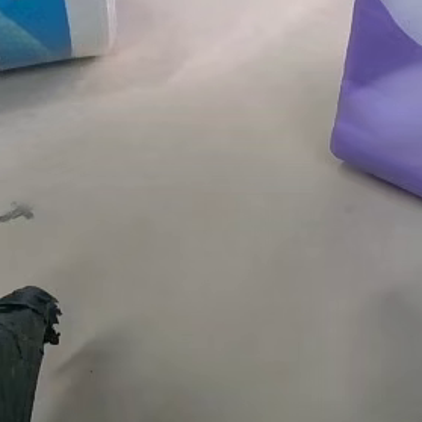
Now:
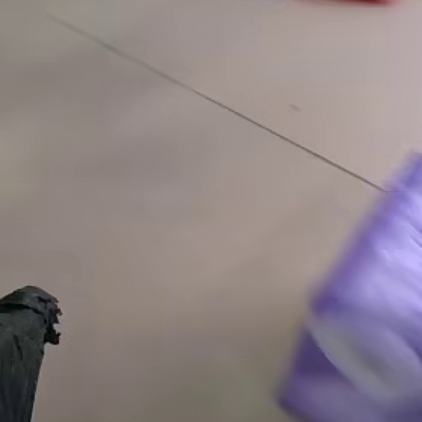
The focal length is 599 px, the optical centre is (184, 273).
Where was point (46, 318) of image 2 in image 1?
on the gripper
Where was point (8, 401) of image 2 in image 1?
on the gripper
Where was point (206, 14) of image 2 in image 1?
out of view
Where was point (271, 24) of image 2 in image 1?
out of view
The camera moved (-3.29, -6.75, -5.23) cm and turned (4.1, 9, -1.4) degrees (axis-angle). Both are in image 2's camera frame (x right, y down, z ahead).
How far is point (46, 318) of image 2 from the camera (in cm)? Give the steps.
In image 1: it moves with the camera, so can't triangulate
Depth by eye ~ 10.1 cm
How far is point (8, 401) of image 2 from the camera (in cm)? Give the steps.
In image 1: it moves with the camera, so can't triangulate
Depth by eye ~ 8.1 cm
